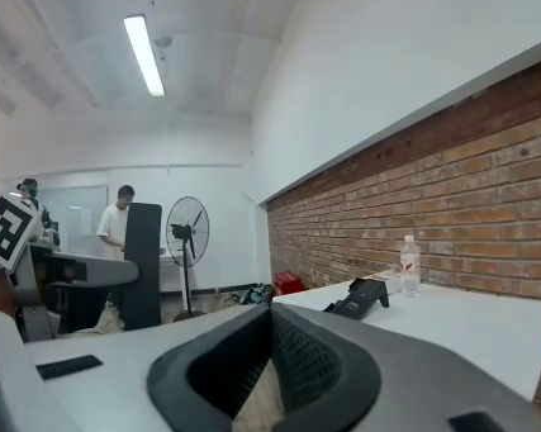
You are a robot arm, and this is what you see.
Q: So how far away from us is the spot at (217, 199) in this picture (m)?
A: About 3.082 metres
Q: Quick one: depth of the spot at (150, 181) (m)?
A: About 2.793 metres
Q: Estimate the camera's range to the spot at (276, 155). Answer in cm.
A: About 207.5 centimetres
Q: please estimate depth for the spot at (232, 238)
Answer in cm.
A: About 310.5 centimetres
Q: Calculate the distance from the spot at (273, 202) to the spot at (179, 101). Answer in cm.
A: About 235.9 centimetres
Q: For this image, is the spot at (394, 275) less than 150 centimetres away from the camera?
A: Yes
